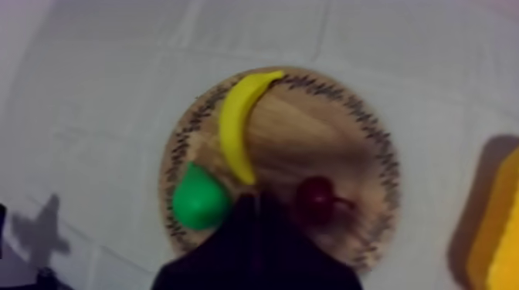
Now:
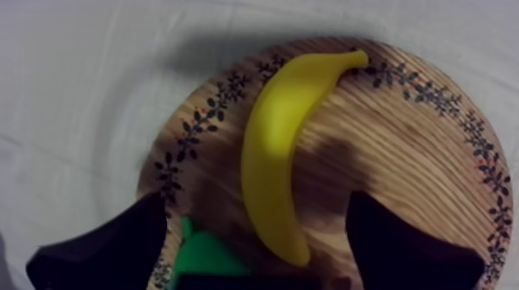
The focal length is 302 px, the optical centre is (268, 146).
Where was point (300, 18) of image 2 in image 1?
[256, 59]
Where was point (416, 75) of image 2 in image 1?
[315, 81]
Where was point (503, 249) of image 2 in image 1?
[396, 184]
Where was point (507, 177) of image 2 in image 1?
[386, 134]
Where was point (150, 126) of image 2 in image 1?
[176, 118]
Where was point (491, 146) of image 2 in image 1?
[369, 115]
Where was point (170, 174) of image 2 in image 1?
[184, 139]
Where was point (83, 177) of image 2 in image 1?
[131, 148]
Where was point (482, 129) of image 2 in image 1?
[361, 105]
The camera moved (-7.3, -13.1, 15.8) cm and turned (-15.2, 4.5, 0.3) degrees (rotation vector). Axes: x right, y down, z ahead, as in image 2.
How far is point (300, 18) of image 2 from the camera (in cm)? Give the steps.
Match in image 1: (256, 59)
Lens distortion: too large to triangulate
Estimated depth ≈ 20.7 cm
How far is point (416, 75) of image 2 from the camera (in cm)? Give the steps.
Match in image 1: (315, 81)
Lens distortion: too large to triangulate
Estimated depth ≈ 18.7 cm
